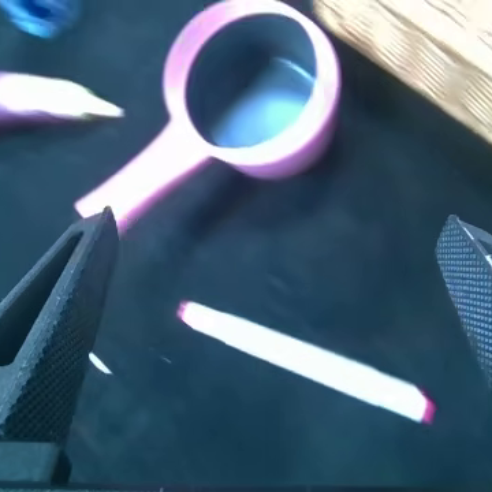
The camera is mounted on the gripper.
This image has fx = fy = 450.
Operator: width of the marker, in cm?
Robot: 2.0
Operator: Check the length of the marker. (in cm)
Robot: 16.5
Operator: I want to know how far the saucepan at (254, 94) is from the marker at (304, 358). (in cm)
Robot: 17.1
